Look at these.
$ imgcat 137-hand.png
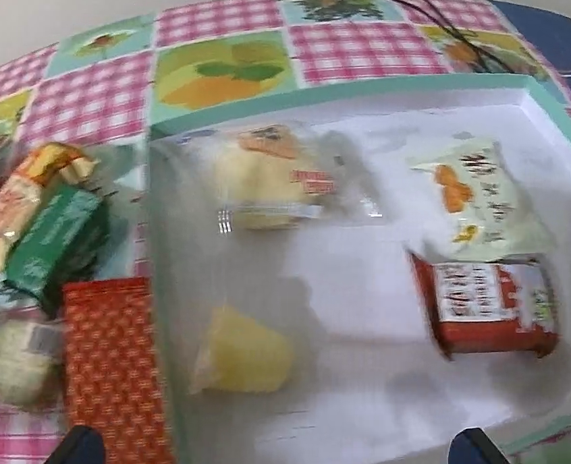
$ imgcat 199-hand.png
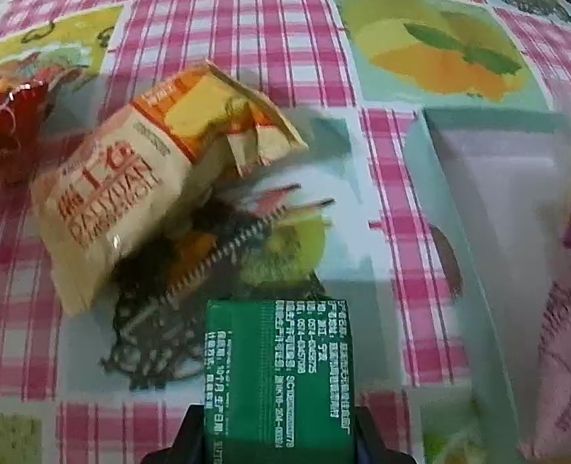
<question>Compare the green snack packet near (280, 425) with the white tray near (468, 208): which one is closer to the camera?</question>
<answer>The green snack packet</answer>
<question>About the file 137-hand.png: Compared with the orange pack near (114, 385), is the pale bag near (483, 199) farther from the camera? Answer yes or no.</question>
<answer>Yes</answer>
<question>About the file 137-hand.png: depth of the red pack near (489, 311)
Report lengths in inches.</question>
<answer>6.9 inches</answer>
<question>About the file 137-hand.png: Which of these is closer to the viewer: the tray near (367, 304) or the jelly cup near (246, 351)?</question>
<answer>The jelly cup</answer>
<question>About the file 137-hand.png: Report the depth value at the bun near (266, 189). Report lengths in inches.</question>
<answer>8.0 inches</answer>
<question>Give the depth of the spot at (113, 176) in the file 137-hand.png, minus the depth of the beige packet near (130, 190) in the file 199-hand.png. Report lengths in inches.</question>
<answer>5.8 inches</answer>
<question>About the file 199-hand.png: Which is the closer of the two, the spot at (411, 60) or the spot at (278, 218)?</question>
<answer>The spot at (278, 218)</answer>
